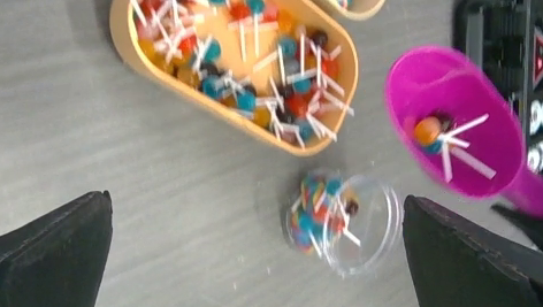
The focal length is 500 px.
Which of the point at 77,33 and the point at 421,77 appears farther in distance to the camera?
the point at 77,33

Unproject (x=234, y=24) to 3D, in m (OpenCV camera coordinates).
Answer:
(-0.027, -0.094, 0.359)

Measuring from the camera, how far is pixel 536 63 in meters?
0.558

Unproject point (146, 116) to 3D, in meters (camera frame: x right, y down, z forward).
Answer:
(-0.086, -0.025, 0.340)

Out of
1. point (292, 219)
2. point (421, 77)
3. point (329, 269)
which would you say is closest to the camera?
point (421, 77)

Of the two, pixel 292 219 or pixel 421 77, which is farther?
pixel 292 219

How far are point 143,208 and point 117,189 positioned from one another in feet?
0.081

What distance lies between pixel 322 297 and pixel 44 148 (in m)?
0.293

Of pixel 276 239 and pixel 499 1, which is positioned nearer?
pixel 276 239

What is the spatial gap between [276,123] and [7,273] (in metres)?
0.293

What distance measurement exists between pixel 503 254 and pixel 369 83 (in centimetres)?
38.8

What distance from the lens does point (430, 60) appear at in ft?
0.840

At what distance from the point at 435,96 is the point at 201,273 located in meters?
0.221

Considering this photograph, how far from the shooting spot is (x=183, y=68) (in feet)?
1.070

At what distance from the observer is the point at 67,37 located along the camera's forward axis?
30.0 cm

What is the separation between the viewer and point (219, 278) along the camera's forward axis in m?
0.400

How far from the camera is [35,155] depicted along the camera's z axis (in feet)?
0.984

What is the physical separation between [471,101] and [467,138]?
24mm

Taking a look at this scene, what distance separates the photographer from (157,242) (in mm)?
361

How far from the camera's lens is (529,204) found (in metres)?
0.322

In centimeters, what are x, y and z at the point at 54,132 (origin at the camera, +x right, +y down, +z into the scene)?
(-13.4, -1.3, 30.5)

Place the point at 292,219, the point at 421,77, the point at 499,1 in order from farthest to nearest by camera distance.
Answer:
1. the point at 499,1
2. the point at 292,219
3. the point at 421,77

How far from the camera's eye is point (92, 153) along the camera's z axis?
32.1 centimetres
